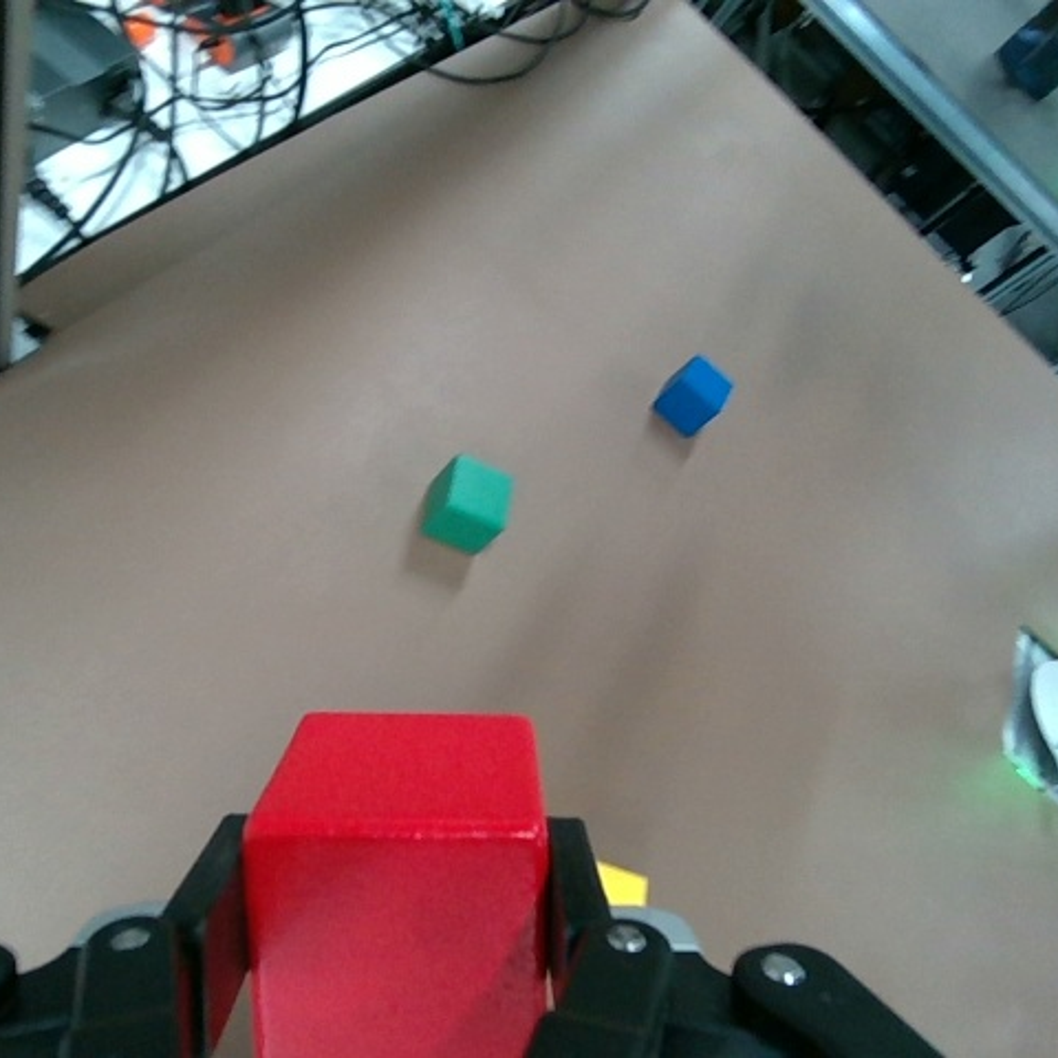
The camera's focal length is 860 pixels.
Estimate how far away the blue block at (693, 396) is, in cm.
81.2
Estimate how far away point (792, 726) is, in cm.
76.4
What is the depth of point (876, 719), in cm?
82.0
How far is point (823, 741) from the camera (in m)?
0.774
